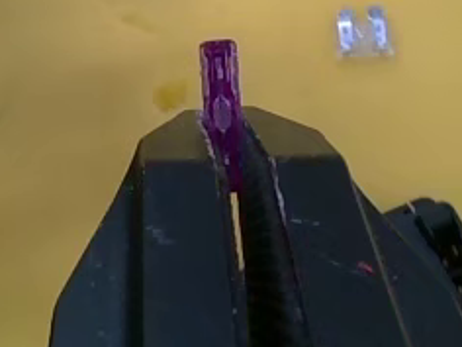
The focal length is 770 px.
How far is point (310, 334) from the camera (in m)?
0.061
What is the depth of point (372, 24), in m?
0.257
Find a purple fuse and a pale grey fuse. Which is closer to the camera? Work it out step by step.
Purple fuse: pixel (220, 93), depth ≈ 10.0 cm
Pale grey fuse: pixel (365, 32), depth ≈ 25.6 cm
Compare the depths: 10.0 < 25.6
Answer: purple fuse
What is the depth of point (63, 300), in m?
0.068
